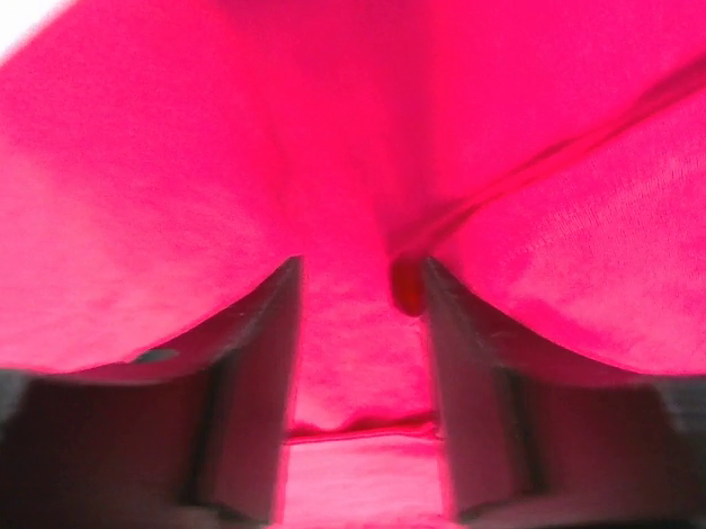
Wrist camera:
closer: the point at (x=179, y=351) or the point at (x=52, y=185)	the point at (x=179, y=351)
closer: the point at (x=114, y=238) or the point at (x=241, y=333)	the point at (x=241, y=333)
closer: the point at (x=533, y=12) or the point at (x=310, y=486)	the point at (x=533, y=12)
measured depth of the point at (x=475, y=402)	3.6 inches
